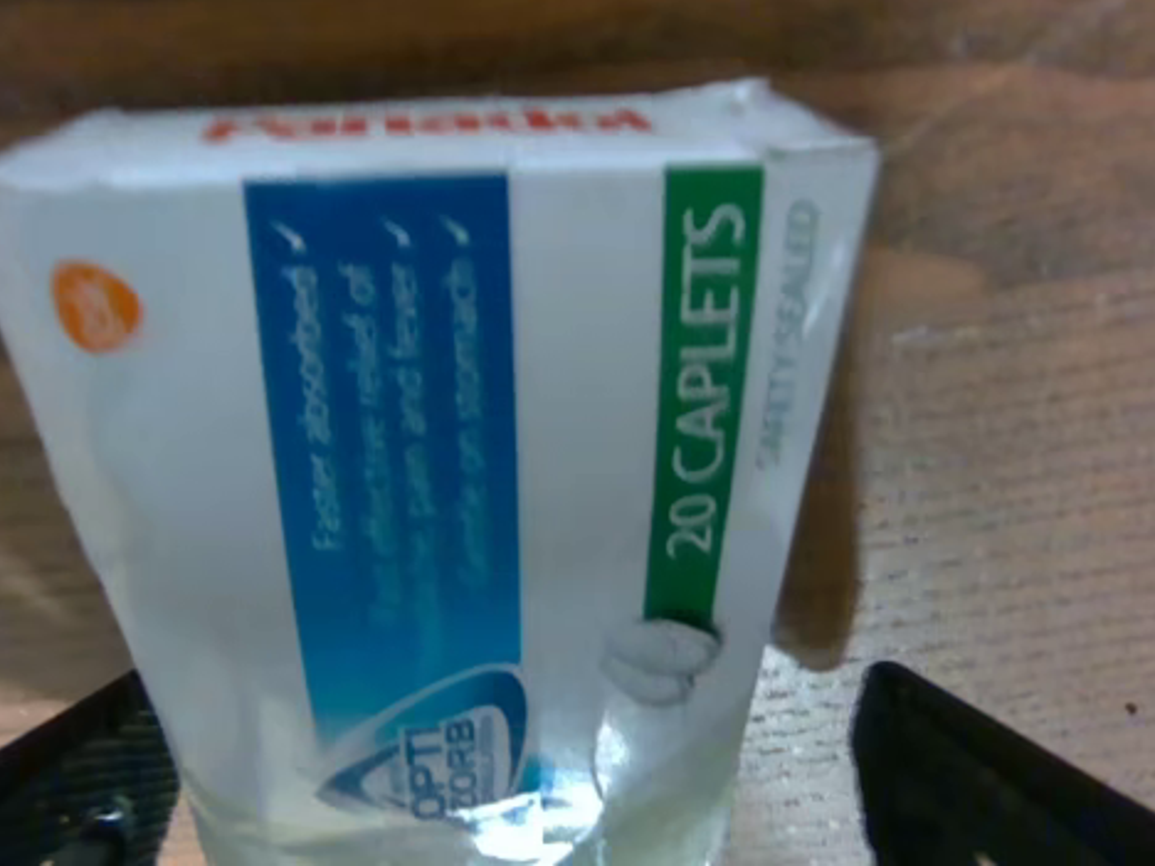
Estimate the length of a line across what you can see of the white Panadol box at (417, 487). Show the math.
Actual size ≈ 4.6 cm
Edge pixels: (68, 505), (805, 468)
Size in the image = √((805 − 68)² + (505 − 468)²) = 738 px
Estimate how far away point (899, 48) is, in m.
0.068
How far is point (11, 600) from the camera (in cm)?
8.9
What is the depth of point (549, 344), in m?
0.046
